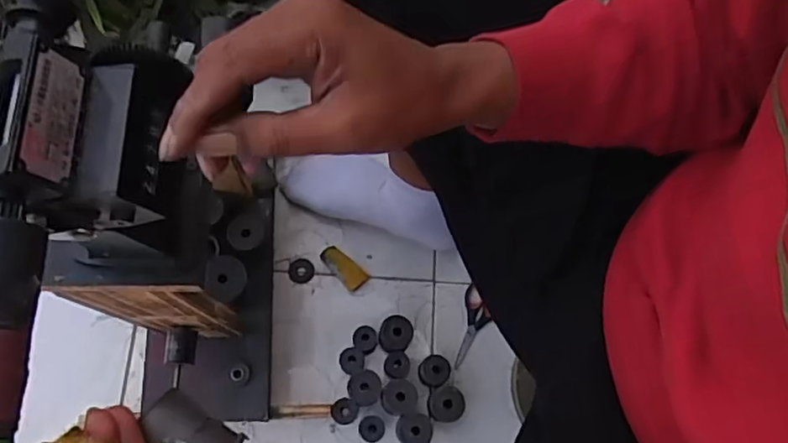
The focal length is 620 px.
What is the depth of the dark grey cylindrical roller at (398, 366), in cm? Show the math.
Edges: (397, 351), (396, 378)
Actual span ≈ 3.6 cm
Span in the image = √((397 - 396)² + (378 - 351)²) = 27 px
Depth = focal length · actual span / span in the image = 620 · 3.6 / 27 = 82.7 cm
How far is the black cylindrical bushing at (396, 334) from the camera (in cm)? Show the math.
Edges: (396, 314), (396, 351)
Actual span ≈ 4.9 cm
Span in the image = 351 - 314 = 37 px
Depth = focal length · actual span / span in the image = 620 · 4.9 / 37 = 82.1 cm
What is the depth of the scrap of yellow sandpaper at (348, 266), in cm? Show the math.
Edges: (325, 248), (361, 286)
Actual span ≈ 7.3 cm
Span in the image = √((361 - 325)² + (286 - 248)²) = 52 px
Depth = focal length · actual span / span in the image = 620 · 7.3 / 52 = 87.0 cm
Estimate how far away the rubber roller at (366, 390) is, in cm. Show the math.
Edges: (365, 369), (364, 406)
Actual span ≈ 4.7 cm
Span in the image = √((365 - 364)² + (406 - 369)²) = 37 px
Depth = focal length · actual span / span in the image = 620 · 4.7 / 37 = 78.8 cm
